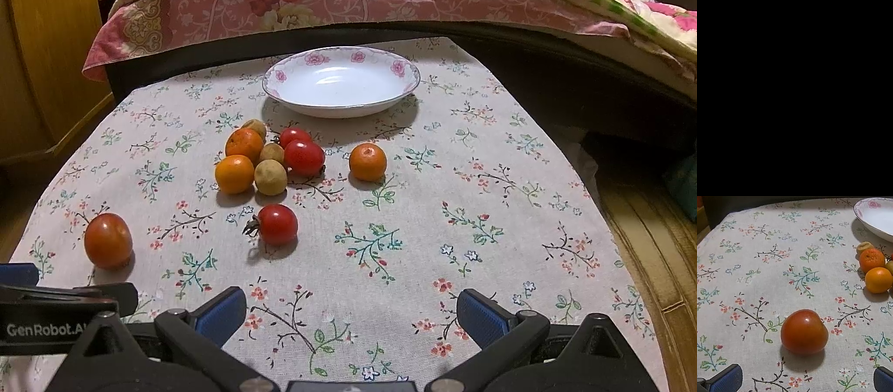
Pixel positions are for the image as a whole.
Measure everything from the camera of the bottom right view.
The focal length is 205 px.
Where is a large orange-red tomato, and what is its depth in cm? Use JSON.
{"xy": [804, 332], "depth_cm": 17.3}
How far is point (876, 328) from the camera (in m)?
0.217
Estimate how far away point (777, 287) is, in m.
0.251
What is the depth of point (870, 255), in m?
0.251
